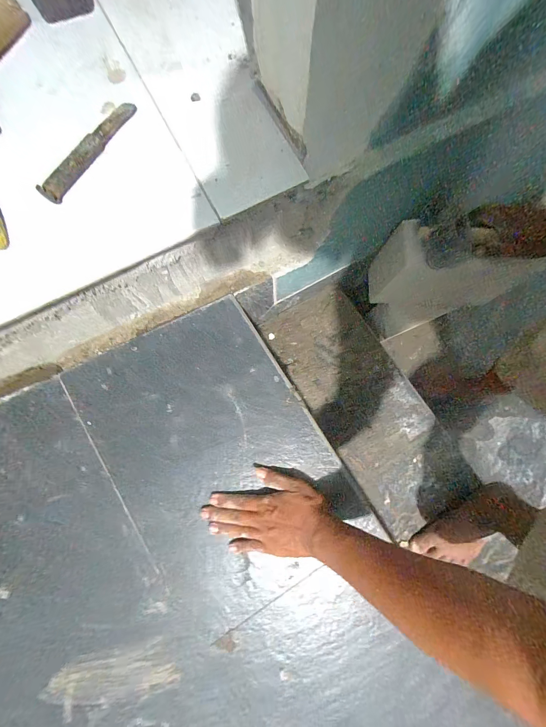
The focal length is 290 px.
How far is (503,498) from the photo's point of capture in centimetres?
63.6

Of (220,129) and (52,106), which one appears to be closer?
(220,129)

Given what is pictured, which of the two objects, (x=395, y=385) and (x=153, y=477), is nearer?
(x=153, y=477)

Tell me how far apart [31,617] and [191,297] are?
55.7 cm

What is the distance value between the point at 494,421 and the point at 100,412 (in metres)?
1.090

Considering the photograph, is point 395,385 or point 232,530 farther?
point 395,385

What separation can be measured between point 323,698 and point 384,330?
0.721m

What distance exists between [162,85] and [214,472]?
21.80 inches

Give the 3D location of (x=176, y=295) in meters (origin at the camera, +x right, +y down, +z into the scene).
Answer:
(-0.169, -0.120, 0.514)

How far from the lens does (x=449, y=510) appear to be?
65.5 centimetres

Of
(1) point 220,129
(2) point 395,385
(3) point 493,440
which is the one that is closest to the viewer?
(1) point 220,129

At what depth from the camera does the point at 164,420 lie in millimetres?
492

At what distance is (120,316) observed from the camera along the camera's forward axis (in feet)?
1.623

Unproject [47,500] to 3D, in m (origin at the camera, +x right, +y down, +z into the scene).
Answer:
(-0.365, 0.222, 0.475)

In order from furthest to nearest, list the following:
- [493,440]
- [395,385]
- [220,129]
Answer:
1. [493,440]
2. [395,385]
3. [220,129]

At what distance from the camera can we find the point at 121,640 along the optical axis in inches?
17.16

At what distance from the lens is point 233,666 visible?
0.433 meters

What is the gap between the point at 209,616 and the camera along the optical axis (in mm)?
444

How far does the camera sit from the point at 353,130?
350 millimetres

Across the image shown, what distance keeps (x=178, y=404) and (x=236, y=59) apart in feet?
1.599

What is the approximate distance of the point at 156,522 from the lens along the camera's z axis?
1.528ft

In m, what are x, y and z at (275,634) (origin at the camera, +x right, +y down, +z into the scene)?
(0.003, 0.406, 0.439)

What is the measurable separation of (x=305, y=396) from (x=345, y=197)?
43.0 centimetres
